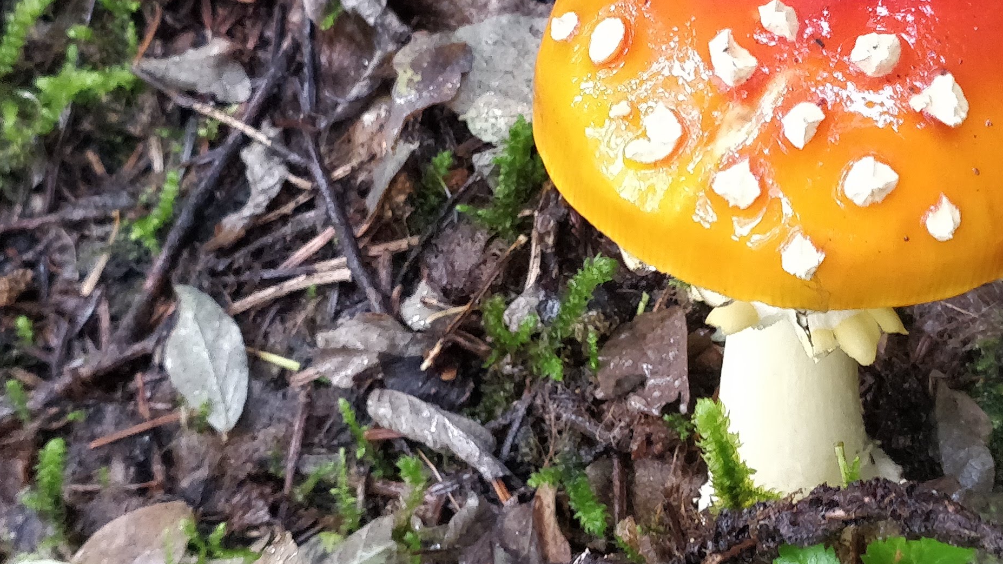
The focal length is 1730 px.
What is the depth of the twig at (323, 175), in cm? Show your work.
Edge pixels: (304, 23), (385, 314)
Actual size ≈ 7.7 cm
Size in the image = √((385 − 304)² + (314 − 23)²) = 302 px
Distance from the camera = focal length × actual size / size in the image = 1730 × 7.7 / 302 = 44.1 cm
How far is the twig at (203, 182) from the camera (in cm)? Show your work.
Edge pixels: (300, 17), (119, 343)
Actual size ≈ 10.3 cm
Size in the image = √((300 − 119)² + (343 − 17)²) = 373 px
Distance from the camera = focal length × actual size / size in the image = 1730 × 10.3 / 373 = 47.8 cm
